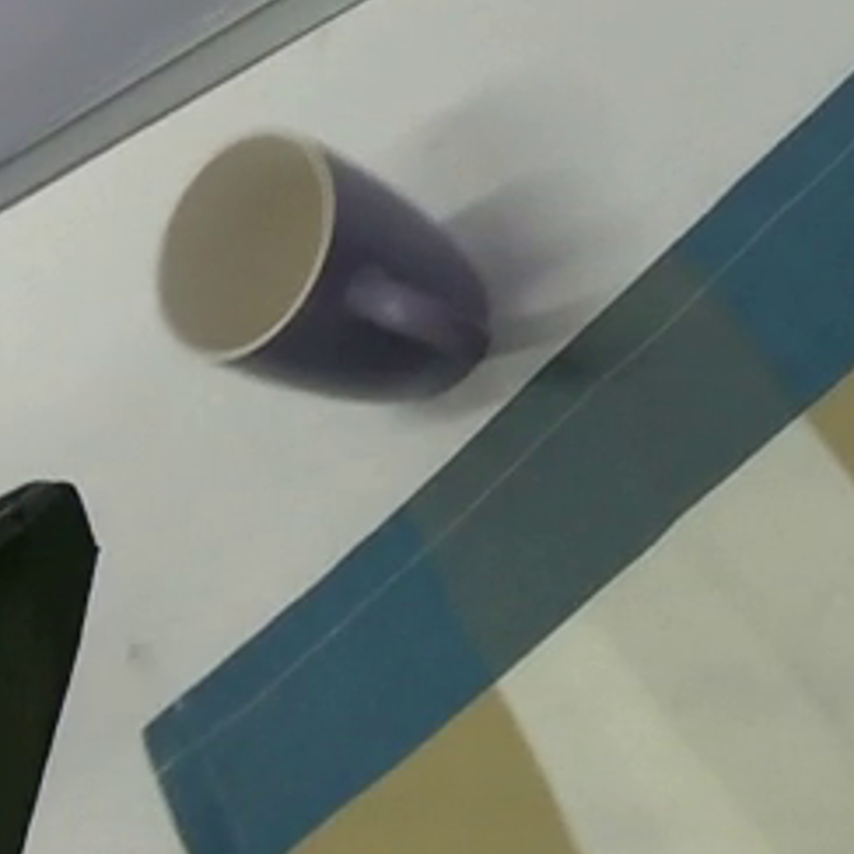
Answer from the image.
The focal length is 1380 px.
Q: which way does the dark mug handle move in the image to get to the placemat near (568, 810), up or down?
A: down
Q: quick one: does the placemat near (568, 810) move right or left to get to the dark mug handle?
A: left
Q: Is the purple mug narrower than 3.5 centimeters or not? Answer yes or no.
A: no
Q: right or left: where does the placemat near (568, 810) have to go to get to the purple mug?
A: left
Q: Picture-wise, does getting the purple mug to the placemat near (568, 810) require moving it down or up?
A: down
